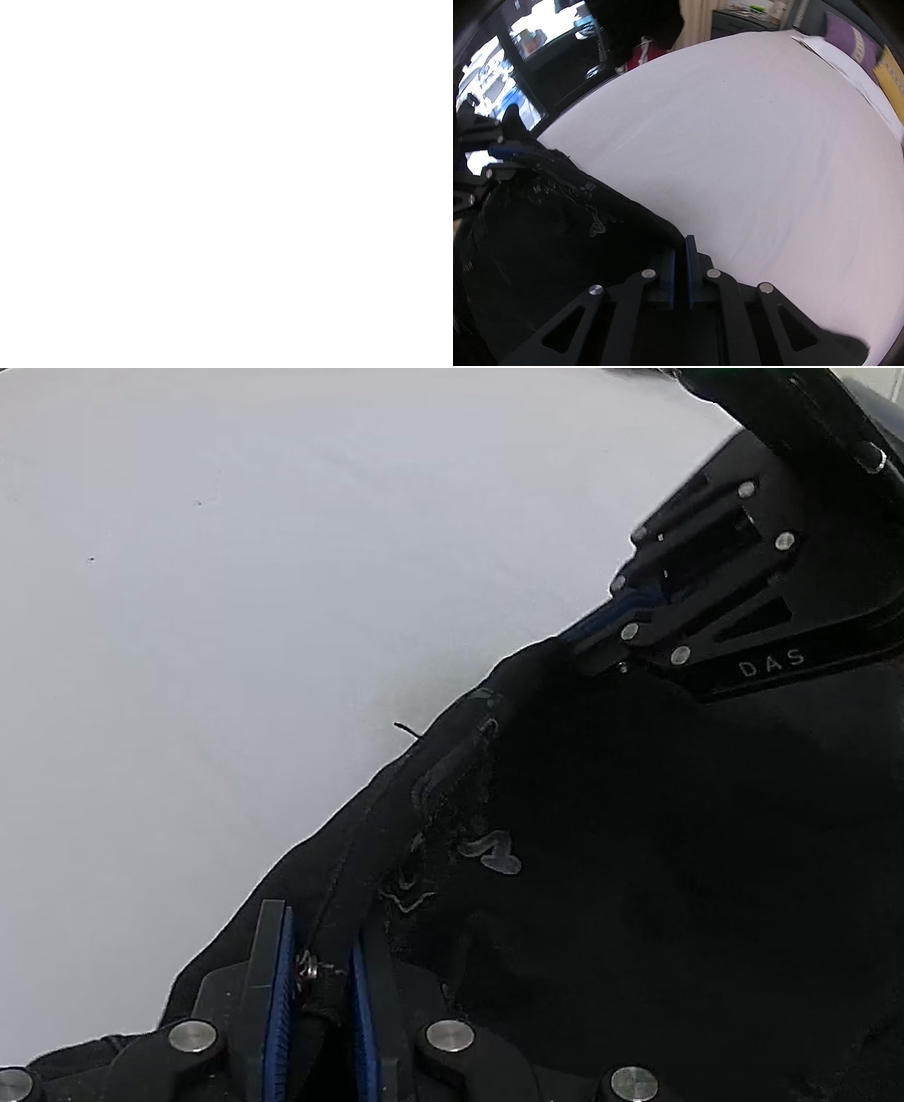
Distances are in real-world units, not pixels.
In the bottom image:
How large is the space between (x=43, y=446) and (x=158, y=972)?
0.473 metres

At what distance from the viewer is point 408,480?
0.377 meters

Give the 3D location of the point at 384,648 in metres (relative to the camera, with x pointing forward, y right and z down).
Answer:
(0.258, -0.029, -0.038)

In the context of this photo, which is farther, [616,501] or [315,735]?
[616,501]

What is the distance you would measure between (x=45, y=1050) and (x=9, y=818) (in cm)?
8.9

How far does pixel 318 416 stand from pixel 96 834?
16.19 inches

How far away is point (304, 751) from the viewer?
0.214m

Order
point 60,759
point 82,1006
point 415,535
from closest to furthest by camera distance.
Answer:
point 82,1006, point 60,759, point 415,535

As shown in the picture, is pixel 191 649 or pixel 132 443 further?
pixel 132 443

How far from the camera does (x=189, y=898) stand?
16.8 centimetres

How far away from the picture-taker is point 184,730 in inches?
8.29

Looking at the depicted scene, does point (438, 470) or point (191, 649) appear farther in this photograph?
point (438, 470)

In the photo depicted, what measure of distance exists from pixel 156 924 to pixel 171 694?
0.329 ft

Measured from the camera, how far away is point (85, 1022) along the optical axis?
0.134 metres

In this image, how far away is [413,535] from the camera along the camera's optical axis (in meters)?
0.326

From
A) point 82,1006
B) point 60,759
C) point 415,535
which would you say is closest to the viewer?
point 82,1006

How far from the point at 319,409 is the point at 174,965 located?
472 mm

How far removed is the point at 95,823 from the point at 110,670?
0.259 feet

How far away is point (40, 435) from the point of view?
0.399 m

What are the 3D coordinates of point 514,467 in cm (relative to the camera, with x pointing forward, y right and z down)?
(42.6, 5.6, -20.4)

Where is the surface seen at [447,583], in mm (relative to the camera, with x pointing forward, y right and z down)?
(301, -1, -78)

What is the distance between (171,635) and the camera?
0.244m

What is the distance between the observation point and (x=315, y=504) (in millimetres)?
338
